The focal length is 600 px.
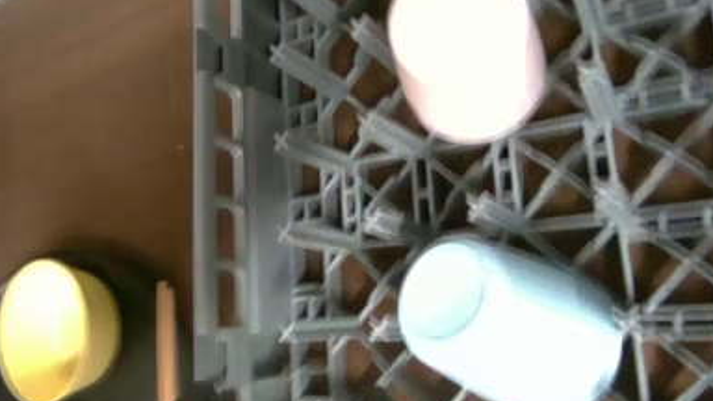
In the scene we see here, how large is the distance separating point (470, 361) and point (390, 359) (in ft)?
0.397

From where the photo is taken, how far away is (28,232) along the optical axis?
1.903 feet

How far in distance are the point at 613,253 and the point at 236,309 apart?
21.6cm

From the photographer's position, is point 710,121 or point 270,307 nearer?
point 710,121

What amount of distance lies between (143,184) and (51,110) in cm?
17.1

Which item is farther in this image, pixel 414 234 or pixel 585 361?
pixel 414 234

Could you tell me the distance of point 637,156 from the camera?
332 millimetres

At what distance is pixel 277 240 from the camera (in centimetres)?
39.9

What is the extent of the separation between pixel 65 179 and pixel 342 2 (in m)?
0.330

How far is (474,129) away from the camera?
12.04 inches

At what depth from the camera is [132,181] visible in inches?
20.52

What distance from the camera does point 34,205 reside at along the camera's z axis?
58.3 centimetres

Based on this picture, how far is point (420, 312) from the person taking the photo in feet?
0.889

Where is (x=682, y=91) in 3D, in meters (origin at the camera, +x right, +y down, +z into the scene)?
(0.162, -0.055, 0.322)

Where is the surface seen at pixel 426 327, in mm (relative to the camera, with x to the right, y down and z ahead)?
(29, 55, 269)

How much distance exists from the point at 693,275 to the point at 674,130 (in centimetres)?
7.3

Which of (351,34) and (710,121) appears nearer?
(710,121)

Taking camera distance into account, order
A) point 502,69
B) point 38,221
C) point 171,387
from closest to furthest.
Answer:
point 502,69, point 171,387, point 38,221

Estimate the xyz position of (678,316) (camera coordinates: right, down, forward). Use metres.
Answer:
(0.154, 0.056, 0.311)

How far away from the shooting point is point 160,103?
51.9cm

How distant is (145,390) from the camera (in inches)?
18.76

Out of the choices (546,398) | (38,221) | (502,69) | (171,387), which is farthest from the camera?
(38,221)

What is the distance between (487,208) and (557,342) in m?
0.104
